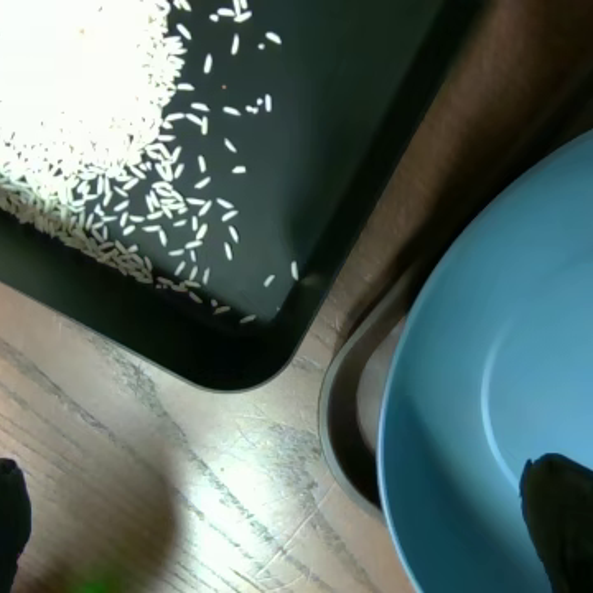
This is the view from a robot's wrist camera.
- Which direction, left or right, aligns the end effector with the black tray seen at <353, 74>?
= right
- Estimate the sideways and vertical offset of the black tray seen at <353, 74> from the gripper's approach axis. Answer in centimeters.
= right: 2.9 / up: 6.0
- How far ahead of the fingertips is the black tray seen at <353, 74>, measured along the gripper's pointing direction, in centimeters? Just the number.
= 12.9
